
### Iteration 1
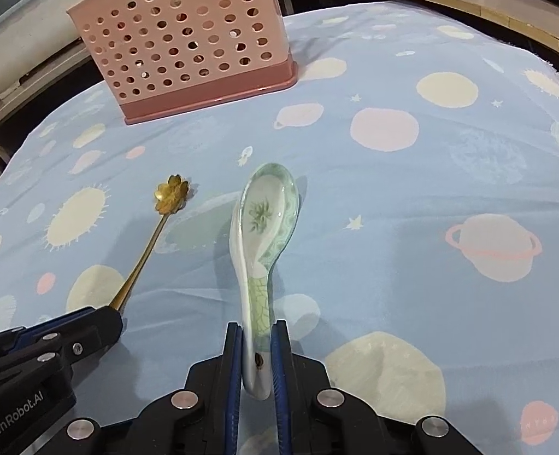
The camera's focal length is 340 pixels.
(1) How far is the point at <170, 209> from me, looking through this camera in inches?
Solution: 8.2in.
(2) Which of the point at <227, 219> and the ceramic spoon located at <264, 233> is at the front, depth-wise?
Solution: The ceramic spoon located at <264, 233>.
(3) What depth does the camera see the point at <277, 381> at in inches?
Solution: 3.3in.
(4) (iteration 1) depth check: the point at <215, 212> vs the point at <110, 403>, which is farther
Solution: The point at <215, 212>.

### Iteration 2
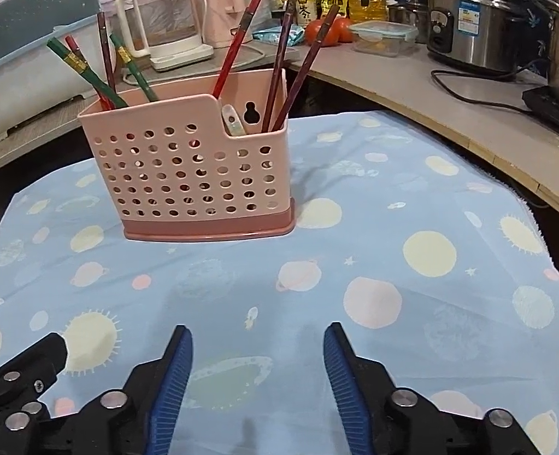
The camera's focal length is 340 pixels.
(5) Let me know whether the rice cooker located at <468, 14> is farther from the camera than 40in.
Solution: Nope.
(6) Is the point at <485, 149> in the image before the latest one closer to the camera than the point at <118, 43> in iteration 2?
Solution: Yep.
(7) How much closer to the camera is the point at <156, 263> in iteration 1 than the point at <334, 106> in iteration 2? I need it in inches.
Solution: 22.9in.
